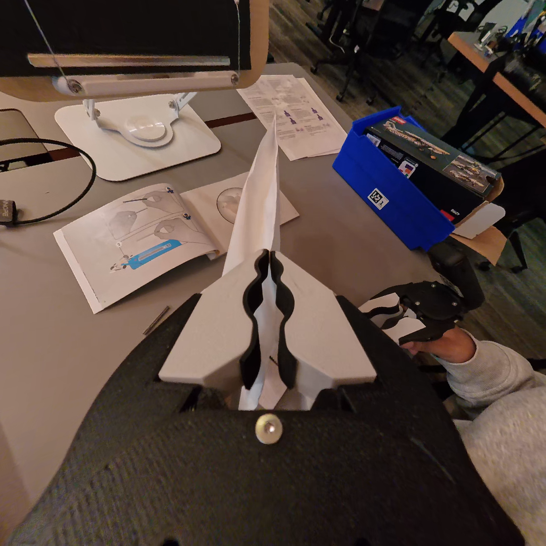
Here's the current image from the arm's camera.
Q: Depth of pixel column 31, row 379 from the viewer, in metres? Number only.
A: 0.238
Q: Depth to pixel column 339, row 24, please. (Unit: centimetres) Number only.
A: 243.2
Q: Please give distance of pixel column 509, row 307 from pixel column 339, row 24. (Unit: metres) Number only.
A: 3.161
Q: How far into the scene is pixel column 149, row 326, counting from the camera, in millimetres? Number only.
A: 291
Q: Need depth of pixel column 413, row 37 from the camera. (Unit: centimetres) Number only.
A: 356.6
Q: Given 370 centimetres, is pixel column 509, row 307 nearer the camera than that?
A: yes
